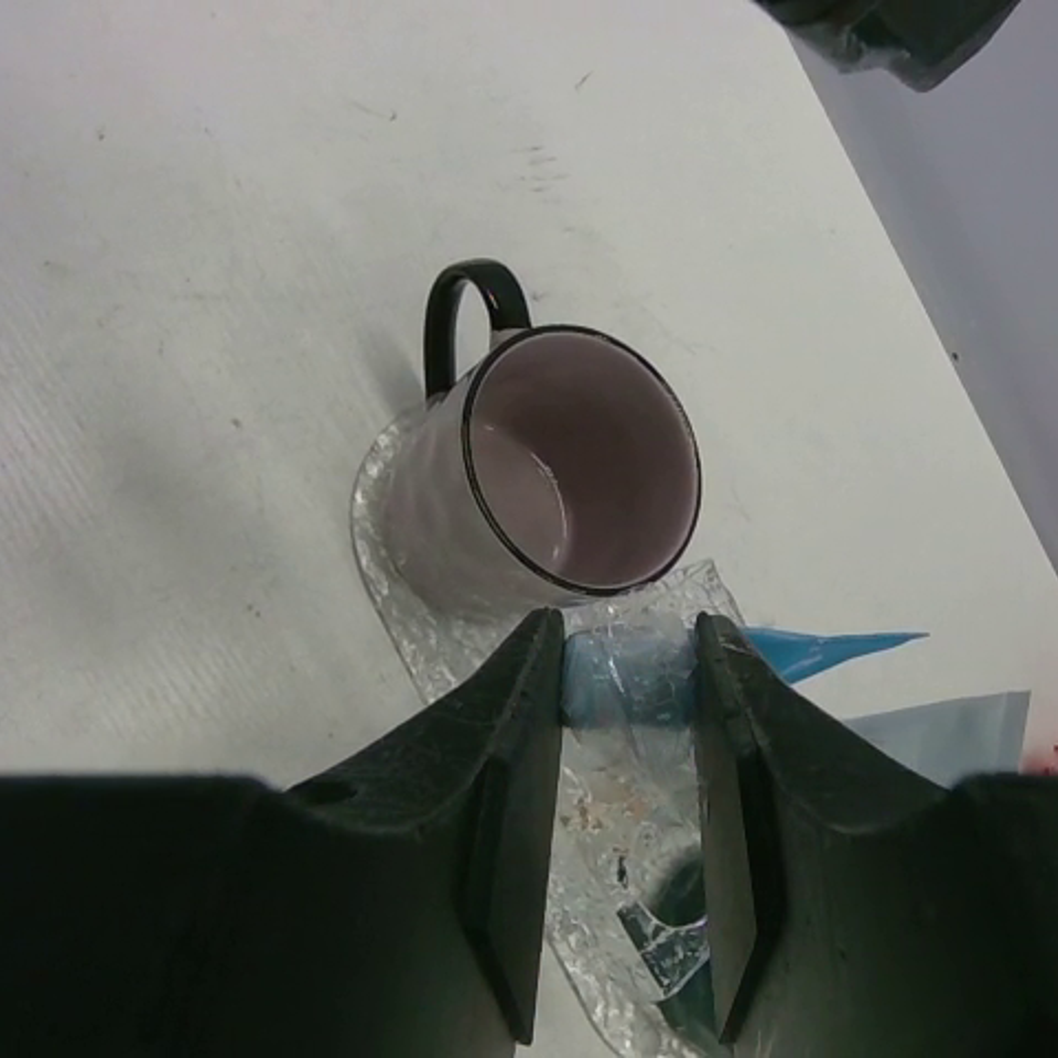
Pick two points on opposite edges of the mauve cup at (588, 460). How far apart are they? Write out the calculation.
Actual size ≈ 9.3 cm
Edges: (422, 426), (699, 483)
Size in the image = √((699 − 422)² + (483 − 426)²) = 283 px
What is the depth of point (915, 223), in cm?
59.1
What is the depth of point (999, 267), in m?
0.57
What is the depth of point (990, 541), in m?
0.55
